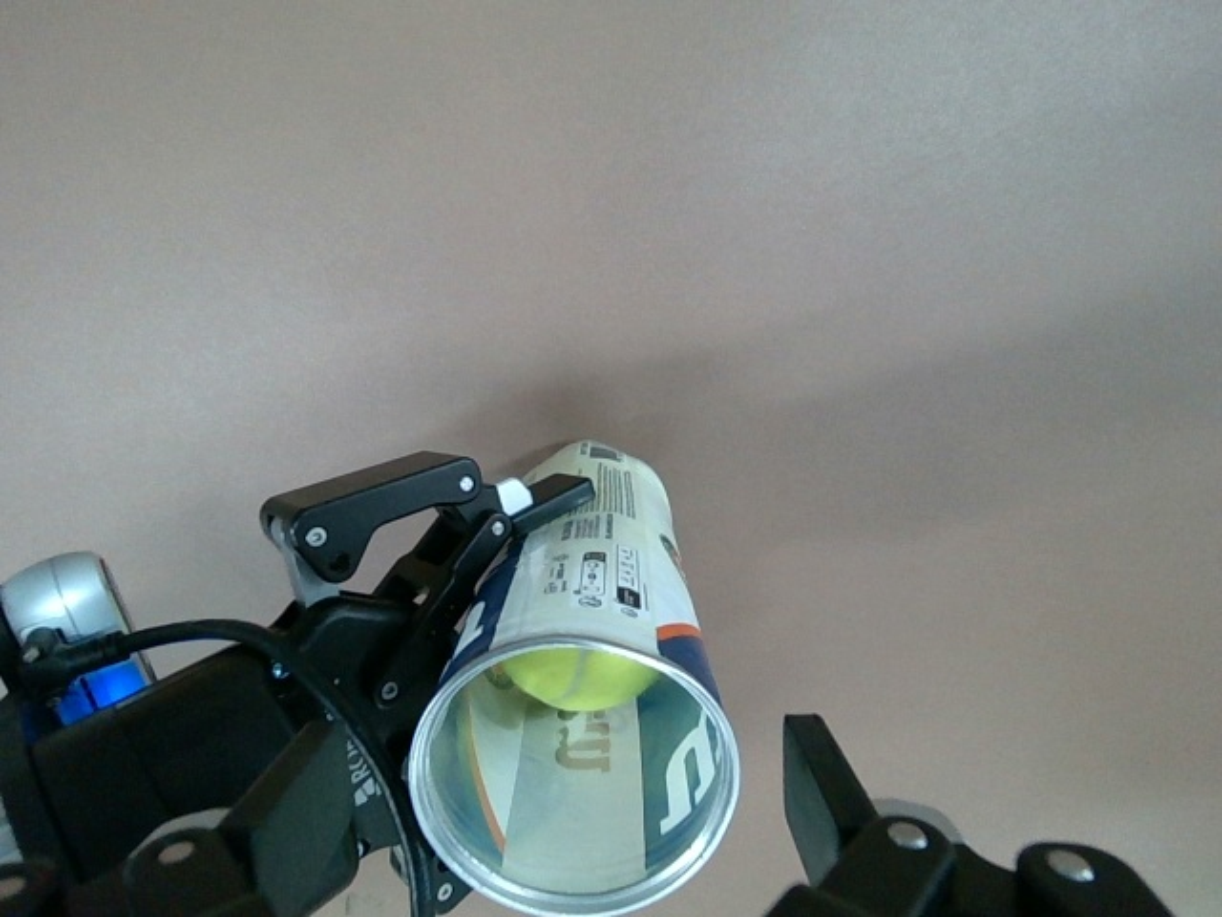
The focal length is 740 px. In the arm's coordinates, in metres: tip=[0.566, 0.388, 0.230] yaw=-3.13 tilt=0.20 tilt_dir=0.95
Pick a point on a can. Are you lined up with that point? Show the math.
Can: pixel (611, 554)
Where the gripper would land: (629, 501)
Error right in the picture ≈ 0.001 m
Error up in the picture ≈ 0.007 m, after correcting for the viewing angle (in raw pixels, the point is below the landing spot)
Picture right, in the arm's axes = (cos(yaw), sin(yaw)) = (cos(-3.13), sin(-3.13)) = (-1.000, -0.012)
Picture up, in the arm's axes = (-sin(yaw), cos(yaw)) = (0.012, -1.000)
Move = error right · picture right + error up · picture up = 0.001 · (-1.000, -0.012) + 0.007 · (0.012, -1.000) = (-0.001, -0.007) m
Target = tip + move = (0.566, 0.388) + (-0.001, -0.007) = (0.565, 0.381) m
Distance to move = √((-0.001)² + (-0.007)²) = 0.007 m
Lined up (within 0.02 m)? 0.007 < 0.02, so yes
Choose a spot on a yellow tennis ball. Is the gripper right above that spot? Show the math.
Yellow tennis ball: pixel (573, 675)
Where the gripper would land: (629, 501)
Error right in the picture ≈ -0.011 m
Error up in the picture ≈ -0.035 m
Picture right, in the arm's axes = (cos(yaw), sin(yaw)) = (cos(-3.13), sin(-3.13)) = (-1.000, -0.012)
Picture up, in the arm's axes = (-sin(yaw), cos(yaw)) = (0.012, -1.000)
Move = error right · picture right + error up · picture up = -0.011 · (-1.000, -0.012) + (-0.035) · (0.012, -1.000) = (0.011, 0.035) m
Target = tip + move = (0.566, 0.388) + (0.011, 0.035) = (0.577, 0.423) m
Distance to move = √(0.011² + 0.035²) = 0.037 m
Lined up (within 0.02 m)? 0.037 ≥ 0.02, so no
